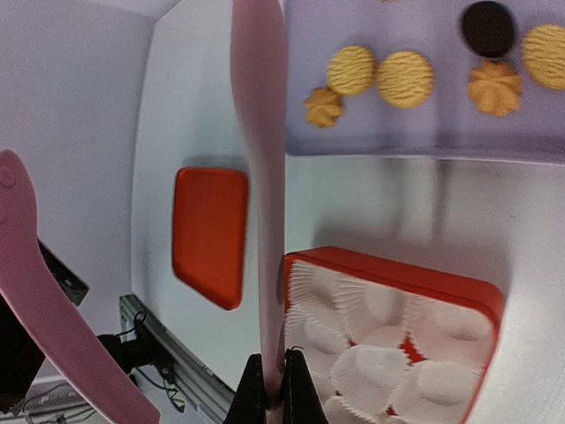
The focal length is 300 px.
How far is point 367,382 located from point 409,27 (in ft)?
0.983

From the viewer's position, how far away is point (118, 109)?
0.653 meters

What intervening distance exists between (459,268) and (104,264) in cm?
75.7

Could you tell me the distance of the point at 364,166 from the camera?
9.94 inches

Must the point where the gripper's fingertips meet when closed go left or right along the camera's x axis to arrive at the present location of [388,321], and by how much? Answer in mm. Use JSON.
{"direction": "right", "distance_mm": 87}

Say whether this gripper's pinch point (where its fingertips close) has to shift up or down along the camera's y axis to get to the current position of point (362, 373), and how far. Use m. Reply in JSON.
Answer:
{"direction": "down", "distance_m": 0.081}

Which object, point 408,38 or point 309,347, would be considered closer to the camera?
point 408,38

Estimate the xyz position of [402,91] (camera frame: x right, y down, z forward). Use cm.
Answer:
(9.8, -9.5, 21.1)

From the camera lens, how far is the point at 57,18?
485 mm

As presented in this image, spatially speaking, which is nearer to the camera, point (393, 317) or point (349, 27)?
point (393, 317)

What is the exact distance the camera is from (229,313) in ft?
1.306

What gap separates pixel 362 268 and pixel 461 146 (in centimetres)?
11.6

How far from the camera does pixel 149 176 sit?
0.600 m

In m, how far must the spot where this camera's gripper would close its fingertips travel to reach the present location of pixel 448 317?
0.145

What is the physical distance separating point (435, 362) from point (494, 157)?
150 mm

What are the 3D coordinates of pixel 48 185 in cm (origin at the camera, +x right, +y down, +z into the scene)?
(-52.0, -6.3, 55.9)

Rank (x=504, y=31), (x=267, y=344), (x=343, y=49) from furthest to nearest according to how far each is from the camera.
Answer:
(x=343, y=49) → (x=504, y=31) → (x=267, y=344)

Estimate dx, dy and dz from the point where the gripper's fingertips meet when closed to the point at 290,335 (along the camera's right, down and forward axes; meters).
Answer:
(0.014, 0.065, 0.181)

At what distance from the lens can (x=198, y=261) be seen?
1.471 ft

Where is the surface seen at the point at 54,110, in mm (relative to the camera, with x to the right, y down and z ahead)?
(-507, -232, 538)

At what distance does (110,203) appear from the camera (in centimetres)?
67.7

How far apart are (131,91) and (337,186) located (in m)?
0.643

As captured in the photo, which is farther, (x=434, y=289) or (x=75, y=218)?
(x=75, y=218)

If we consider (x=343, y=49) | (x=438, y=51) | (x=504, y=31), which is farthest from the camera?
(x=343, y=49)

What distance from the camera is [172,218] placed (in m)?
0.498

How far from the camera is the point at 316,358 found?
0.842 ft

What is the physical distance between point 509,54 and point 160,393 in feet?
2.786
